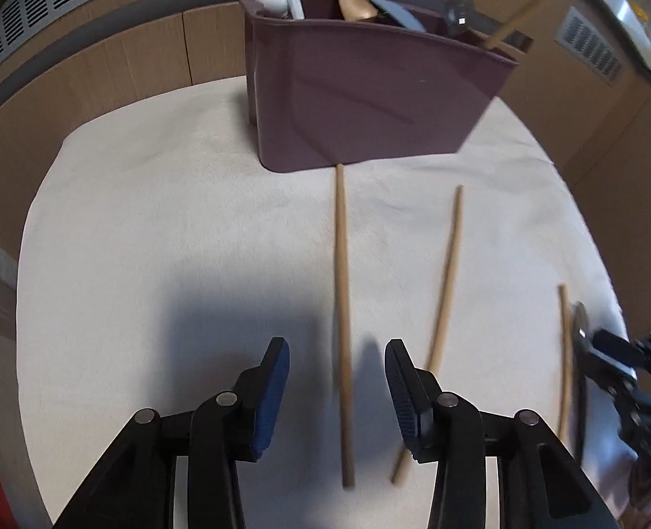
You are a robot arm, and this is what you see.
Q1. Measure the surface at (271, 294) to the utensil holder at (371, 96), straight line.
A1. approx. 12.6 centimeters

Q2. Check: the surface at (330, 474) nearer than 8.4 centimeters to camera? (Y/N)
A2. N

Q3. Estimate how far from the lens the table at (149, 234) is.
A3. approx. 15.4 centimeters

Q4. Which is nearer to us in this shot, the surface at (463, 429) or the utensil holder at (371, 96)?
A4. the surface at (463, 429)

Q5. Q: distance between the table at (149, 234) and the surface at (271, 76)?
A5. approx. 11.8 centimeters

